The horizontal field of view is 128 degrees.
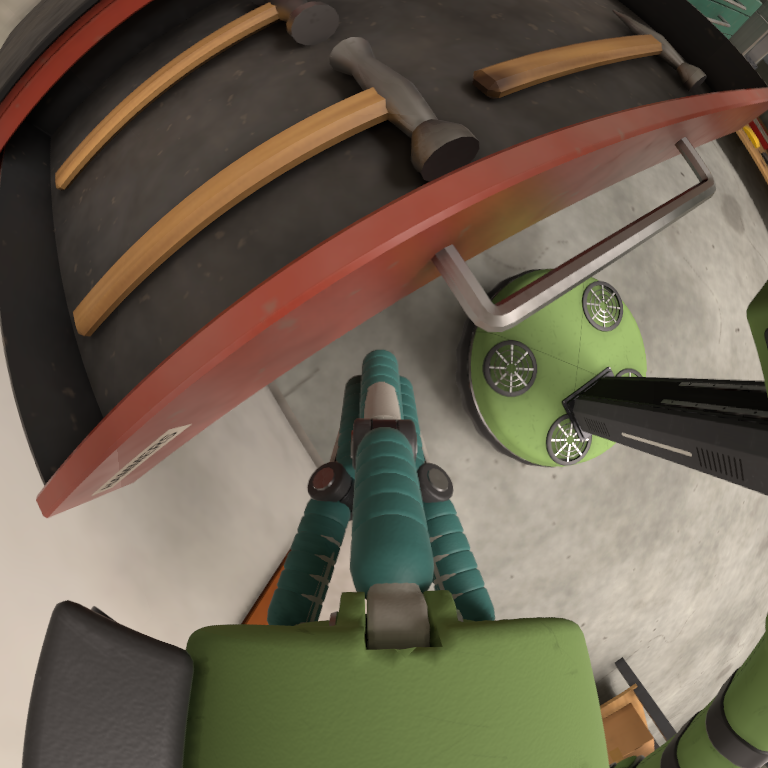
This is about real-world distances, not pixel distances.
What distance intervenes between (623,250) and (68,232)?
401 mm

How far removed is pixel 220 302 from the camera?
18.2 centimetres

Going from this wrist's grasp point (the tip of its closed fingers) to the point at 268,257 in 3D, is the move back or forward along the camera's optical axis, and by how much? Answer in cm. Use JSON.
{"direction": "forward", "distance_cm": 4.9}

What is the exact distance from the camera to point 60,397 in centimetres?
15.7

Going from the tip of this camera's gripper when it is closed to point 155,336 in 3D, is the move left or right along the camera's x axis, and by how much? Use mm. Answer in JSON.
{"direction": "left", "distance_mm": 145}

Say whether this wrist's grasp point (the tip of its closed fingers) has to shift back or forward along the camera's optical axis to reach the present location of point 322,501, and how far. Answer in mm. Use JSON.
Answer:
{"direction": "back", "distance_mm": 36}

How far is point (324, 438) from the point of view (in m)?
1.058

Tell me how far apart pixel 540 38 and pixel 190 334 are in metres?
0.363

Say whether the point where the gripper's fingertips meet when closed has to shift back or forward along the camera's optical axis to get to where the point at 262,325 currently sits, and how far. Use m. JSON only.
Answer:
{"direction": "back", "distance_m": 0.030}

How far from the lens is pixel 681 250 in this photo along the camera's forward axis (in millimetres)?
959

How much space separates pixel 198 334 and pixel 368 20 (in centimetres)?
29.7

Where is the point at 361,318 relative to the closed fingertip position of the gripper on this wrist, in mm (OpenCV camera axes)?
(-10, -37, 39)

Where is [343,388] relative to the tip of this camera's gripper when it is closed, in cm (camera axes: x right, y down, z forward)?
(-12.3, 1.0, 91.9)

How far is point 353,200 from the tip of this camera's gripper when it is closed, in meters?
0.119

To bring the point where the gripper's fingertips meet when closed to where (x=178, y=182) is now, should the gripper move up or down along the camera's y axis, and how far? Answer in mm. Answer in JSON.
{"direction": "up", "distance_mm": 145}

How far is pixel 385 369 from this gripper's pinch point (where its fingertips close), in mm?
16

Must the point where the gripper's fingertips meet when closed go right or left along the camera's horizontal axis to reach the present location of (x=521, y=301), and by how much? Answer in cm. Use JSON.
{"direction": "right", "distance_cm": 5.7}

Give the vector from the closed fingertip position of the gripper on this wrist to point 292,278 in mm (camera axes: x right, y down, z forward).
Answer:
(-26, -36, -32)

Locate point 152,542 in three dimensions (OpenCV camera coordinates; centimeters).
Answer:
(-30.4, 20.8, 34.6)

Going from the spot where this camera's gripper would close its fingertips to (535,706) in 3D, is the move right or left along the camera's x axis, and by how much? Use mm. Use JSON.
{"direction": "right", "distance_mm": 20}
